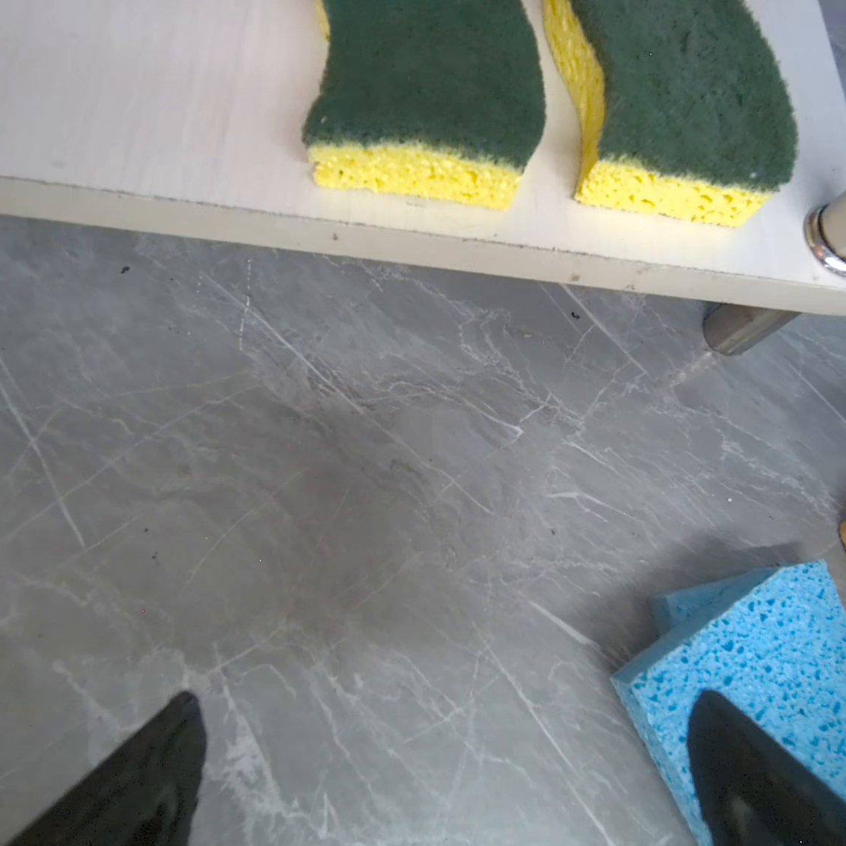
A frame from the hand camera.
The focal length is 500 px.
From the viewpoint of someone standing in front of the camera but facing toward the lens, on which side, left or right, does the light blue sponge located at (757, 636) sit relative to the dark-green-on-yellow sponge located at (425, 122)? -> Left
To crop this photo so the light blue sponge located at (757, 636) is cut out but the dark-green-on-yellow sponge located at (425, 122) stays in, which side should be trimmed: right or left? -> Right
